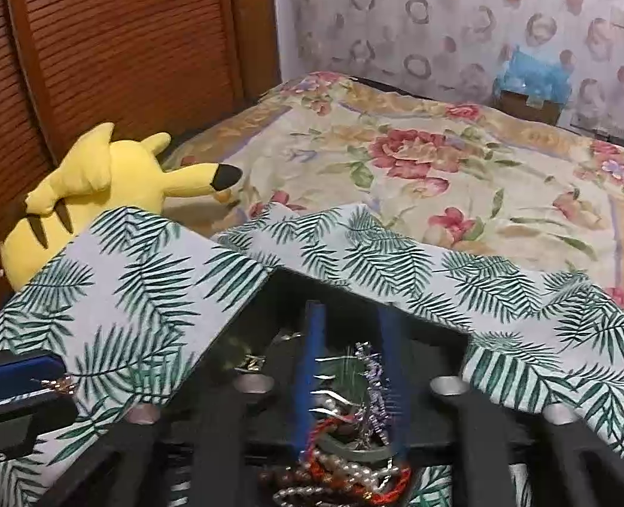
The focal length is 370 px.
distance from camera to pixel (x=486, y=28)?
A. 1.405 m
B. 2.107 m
A
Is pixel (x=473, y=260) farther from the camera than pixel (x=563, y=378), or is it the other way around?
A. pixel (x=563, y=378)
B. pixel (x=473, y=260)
B
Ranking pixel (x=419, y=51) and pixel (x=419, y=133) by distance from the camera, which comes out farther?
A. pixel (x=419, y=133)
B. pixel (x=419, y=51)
B
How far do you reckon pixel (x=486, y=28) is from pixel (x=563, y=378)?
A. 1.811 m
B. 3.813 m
A
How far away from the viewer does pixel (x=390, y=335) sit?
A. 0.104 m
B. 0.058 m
A
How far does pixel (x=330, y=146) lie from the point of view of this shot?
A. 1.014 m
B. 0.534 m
A
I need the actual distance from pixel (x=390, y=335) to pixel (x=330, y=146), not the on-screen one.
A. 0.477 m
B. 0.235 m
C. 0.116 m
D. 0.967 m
D
